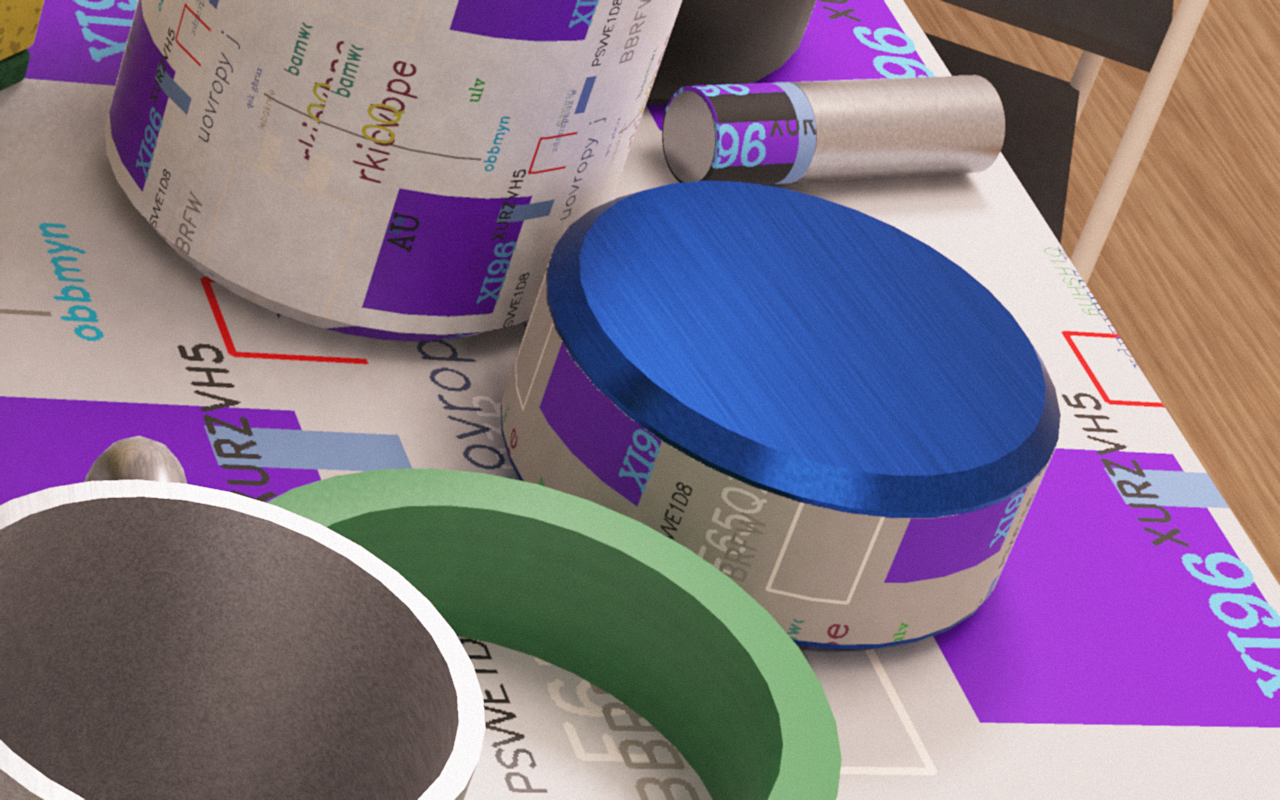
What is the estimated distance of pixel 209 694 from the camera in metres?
0.509

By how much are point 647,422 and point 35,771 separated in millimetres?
191

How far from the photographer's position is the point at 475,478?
1.995ft

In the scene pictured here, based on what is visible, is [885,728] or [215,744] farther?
[885,728]

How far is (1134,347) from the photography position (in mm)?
2467

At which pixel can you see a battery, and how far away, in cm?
[833, 130], 74.4 cm

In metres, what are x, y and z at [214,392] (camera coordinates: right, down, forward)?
(-0.067, -0.001, 0.648)

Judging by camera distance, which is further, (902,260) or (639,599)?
(902,260)

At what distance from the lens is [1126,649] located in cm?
66.5

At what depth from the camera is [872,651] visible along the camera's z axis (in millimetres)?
644

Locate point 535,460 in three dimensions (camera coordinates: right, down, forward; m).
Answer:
(-0.016, 0.009, 0.641)

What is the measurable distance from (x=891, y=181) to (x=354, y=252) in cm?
14.4

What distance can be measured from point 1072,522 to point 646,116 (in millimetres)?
122

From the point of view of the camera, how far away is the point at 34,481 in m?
0.616

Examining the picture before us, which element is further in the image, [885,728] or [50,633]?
[885,728]

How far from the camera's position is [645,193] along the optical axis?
0.666m

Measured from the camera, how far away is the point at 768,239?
0.666 m

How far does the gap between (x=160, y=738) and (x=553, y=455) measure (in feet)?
0.446
